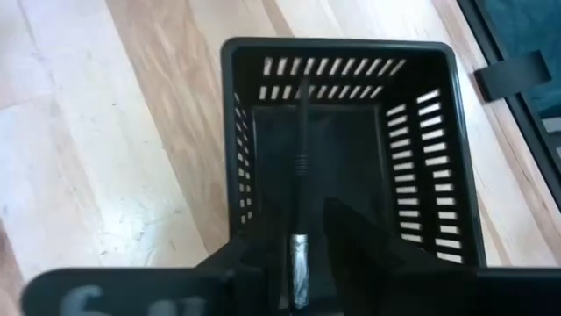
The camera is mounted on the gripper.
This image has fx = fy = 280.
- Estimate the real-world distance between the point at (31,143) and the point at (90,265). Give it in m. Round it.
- About 0.07m, straight-line.
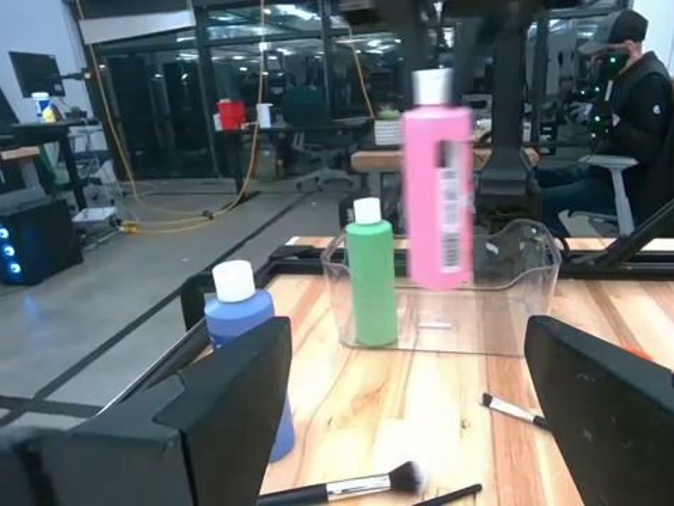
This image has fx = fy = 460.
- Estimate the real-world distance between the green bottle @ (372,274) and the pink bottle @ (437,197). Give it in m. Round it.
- About 0.17m, straight-line.
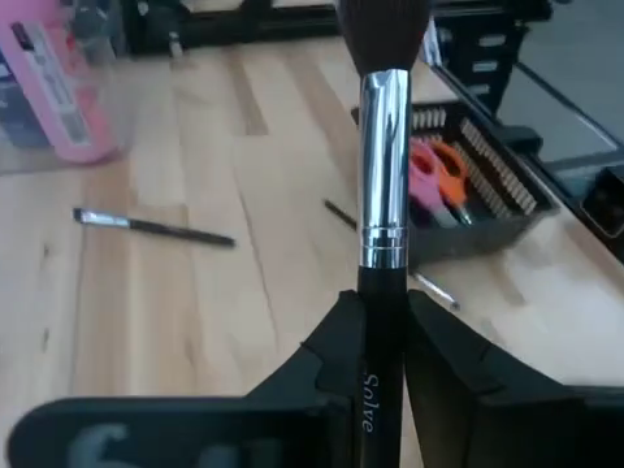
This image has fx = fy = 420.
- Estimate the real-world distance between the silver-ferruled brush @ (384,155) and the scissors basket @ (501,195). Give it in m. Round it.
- About 0.28m, straight-line.
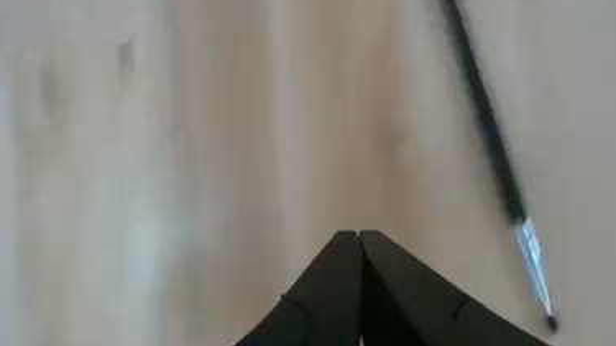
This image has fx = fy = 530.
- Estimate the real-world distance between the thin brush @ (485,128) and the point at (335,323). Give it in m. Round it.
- About 0.13m, straight-line.
